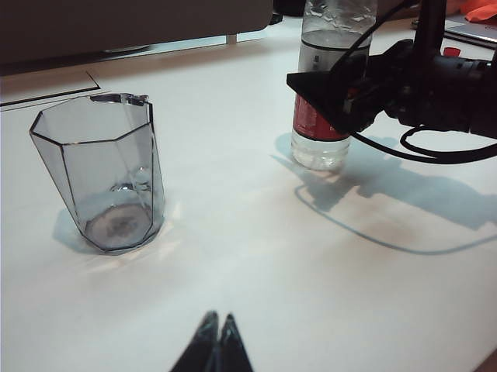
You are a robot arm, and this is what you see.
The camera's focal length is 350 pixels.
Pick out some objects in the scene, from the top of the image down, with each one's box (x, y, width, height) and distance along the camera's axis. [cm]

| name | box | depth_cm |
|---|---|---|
| silver laptop | [412, 14, 85, 35] | 86.3 |
| red bottle cap | [443, 47, 18, 10] | 75.0 |
| clear glass cup | [30, 94, 135, 157] | 22.3 |

